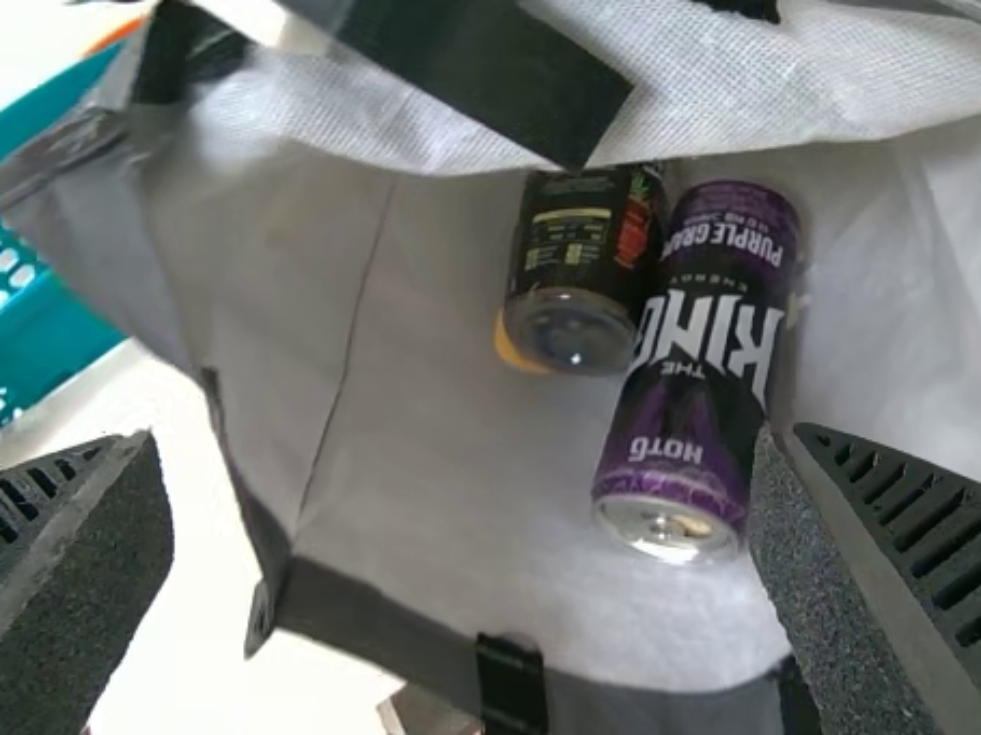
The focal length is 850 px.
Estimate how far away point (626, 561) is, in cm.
31.2
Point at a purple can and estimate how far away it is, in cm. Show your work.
Position in the image: (671, 490)
Edges: (634, 358), (768, 383)
Size in the image = √((768 − 634)² + (383 − 358)²) = 136 px
True size ≈ 4.9 cm
Distance from the camera = focal length × true size ÷ size in the image = 850 × 4.9 ÷ 136 = 30.6 cm
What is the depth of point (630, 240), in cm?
34.7
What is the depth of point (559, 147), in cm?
17.6
